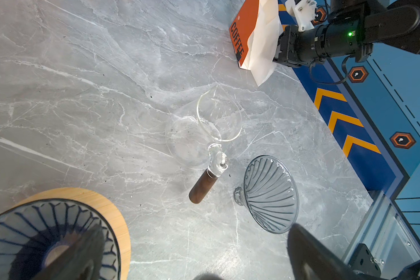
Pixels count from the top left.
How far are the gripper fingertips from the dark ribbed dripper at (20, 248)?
Around 150 mm to the dark ribbed dripper at (20, 248).
